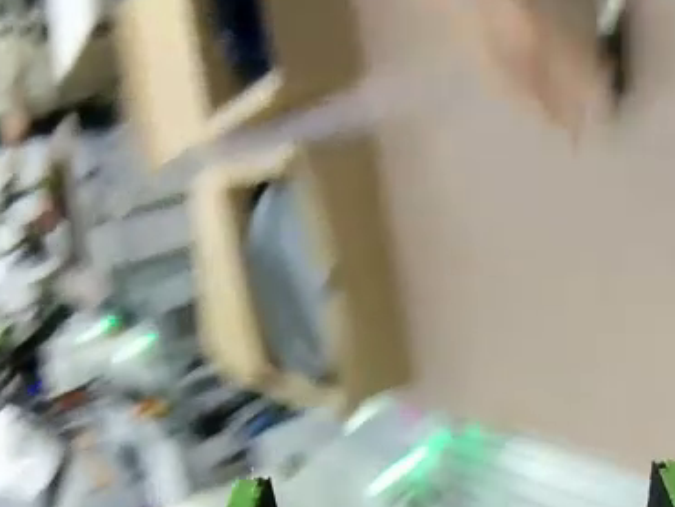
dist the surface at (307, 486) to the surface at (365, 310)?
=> about 36 cm
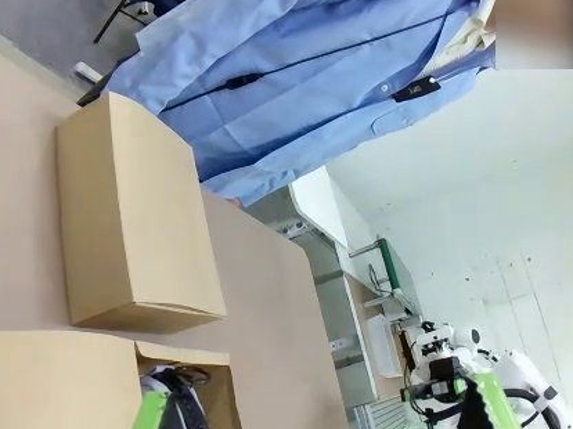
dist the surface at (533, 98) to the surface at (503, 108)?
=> about 21 cm
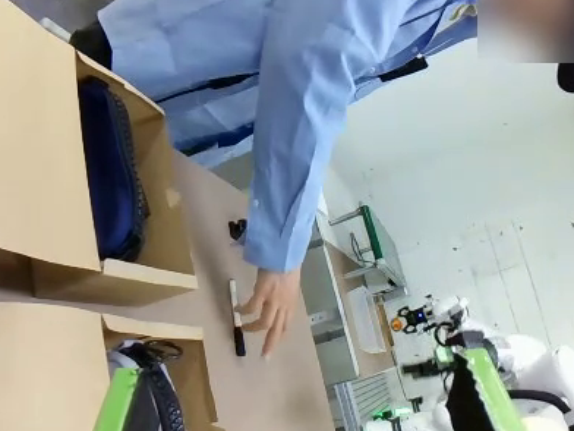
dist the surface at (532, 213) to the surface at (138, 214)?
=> about 323 cm
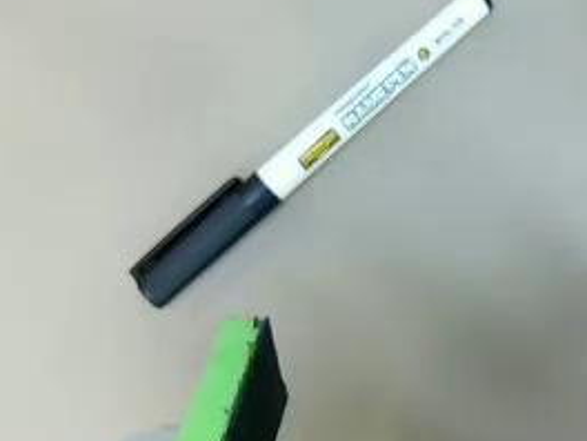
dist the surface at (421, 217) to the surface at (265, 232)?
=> about 5 cm
